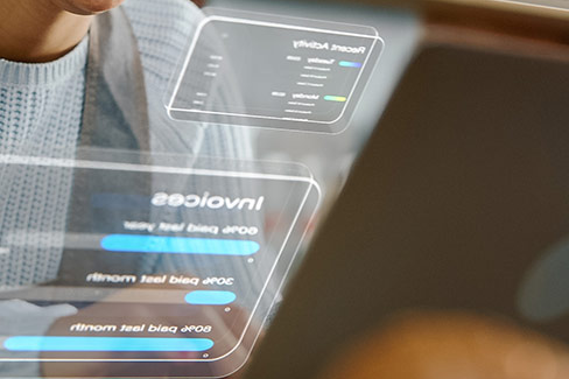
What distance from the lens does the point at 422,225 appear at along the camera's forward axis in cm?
63

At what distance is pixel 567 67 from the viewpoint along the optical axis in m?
0.61

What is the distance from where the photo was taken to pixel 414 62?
1.83 ft

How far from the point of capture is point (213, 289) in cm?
90

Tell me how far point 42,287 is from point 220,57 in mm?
255

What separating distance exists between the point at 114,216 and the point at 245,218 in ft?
0.32

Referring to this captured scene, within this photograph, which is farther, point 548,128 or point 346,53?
point 346,53

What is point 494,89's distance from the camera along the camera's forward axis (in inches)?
23.4

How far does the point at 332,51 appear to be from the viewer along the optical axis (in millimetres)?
941

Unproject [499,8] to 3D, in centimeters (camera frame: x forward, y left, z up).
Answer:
(293, -52, 44)

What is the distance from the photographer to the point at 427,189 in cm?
62

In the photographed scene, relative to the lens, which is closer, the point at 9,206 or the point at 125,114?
the point at 9,206

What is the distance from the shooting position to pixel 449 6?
2893 millimetres

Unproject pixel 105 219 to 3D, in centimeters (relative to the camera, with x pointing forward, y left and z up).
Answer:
(87, 13, -2)

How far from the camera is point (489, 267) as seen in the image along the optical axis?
0.67 metres

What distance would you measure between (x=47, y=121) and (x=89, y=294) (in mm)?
342

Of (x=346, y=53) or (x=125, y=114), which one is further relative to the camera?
(x=125, y=114)

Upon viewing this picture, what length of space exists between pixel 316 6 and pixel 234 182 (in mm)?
1915

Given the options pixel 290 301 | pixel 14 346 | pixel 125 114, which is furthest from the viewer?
pixel 125 114

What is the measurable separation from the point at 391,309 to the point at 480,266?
0.06m

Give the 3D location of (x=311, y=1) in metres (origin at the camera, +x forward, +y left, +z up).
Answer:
(2.78, -0.06, 0.43)

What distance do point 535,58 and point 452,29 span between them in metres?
2.43

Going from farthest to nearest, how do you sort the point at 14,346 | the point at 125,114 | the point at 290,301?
1. the point at 125,114
2. the point at 14,346
3. the point at 290,301
